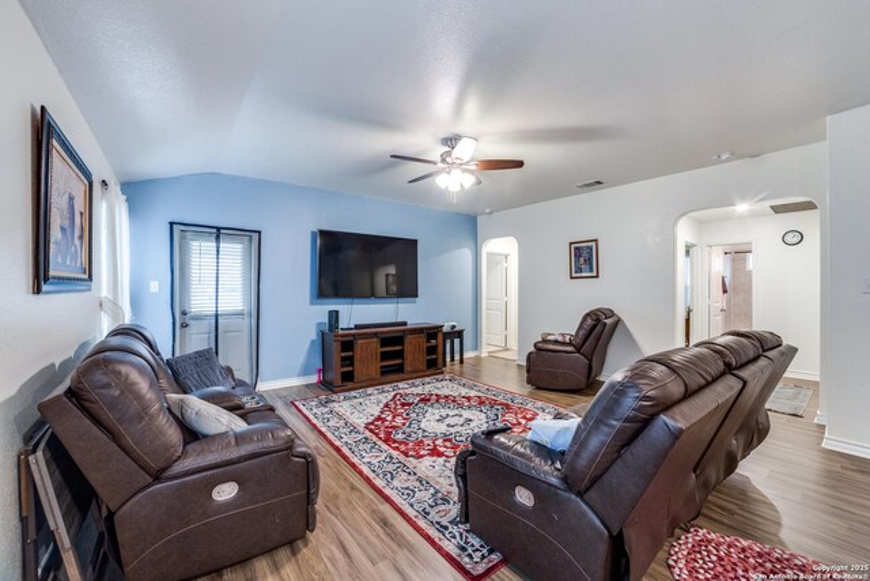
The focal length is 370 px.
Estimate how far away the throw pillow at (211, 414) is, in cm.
176.4
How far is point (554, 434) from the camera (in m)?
1.61
